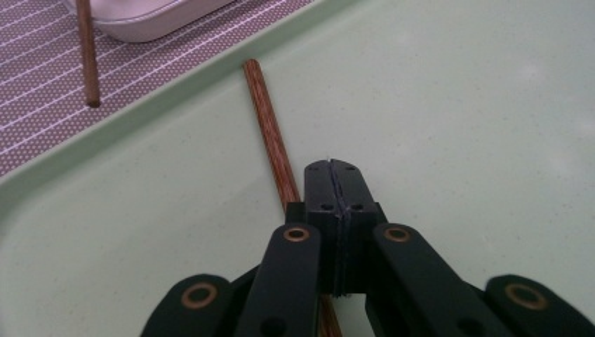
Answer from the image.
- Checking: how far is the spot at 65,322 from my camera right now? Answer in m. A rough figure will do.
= 0.10
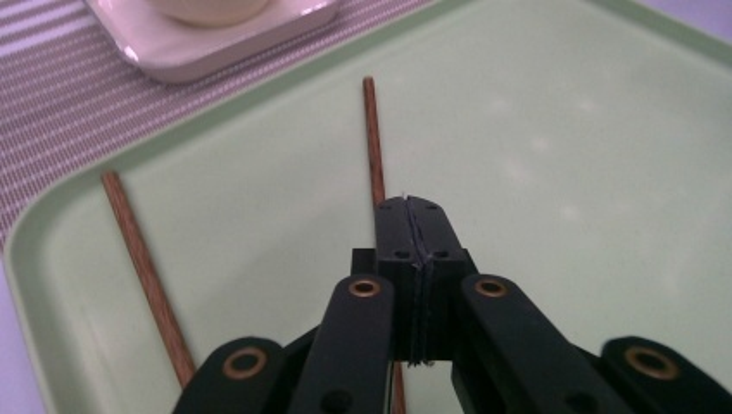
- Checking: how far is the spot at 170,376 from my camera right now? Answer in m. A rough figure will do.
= 0.14
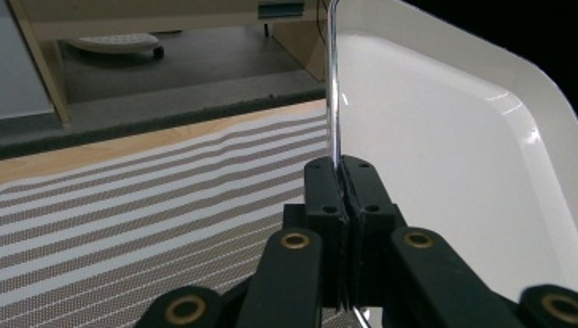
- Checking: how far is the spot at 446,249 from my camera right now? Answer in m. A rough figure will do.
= 0.07
